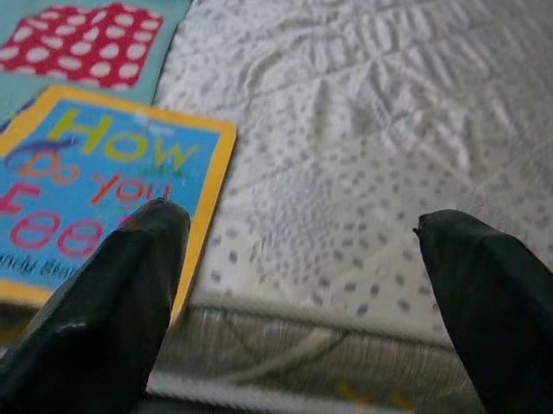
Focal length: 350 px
Need to know how much deeper the surface at x=296, y=104 is than the surface at x=335, y=204.
(A) 12.7 inches (B) 3.1 inches (C) 7.9 inches (D) 5.0 inches
(B)
Need to know how much deeper the book near x=96, y=194 is than the surface at x=448, y=303.
(A) 4.0 inches (B) 5.9 inches
(B)
Need to know how much deeper the surface at x=473, y=128 is than the surface at x=166, y=314.
(A) 16.9 inches (B) 11.3 inches
(B)
Need to know how much deeper the surface at x=206, y=248 is than the surface at x=457, y=224.
(A) 10.0 inches (B) 5.9 inches
(B)
Distance, the surface at x=296, y=104 to the book near x=96, y=194?
(A) 2.0 inches (B) 4.1 inches (C) 8.1 inches
(C)
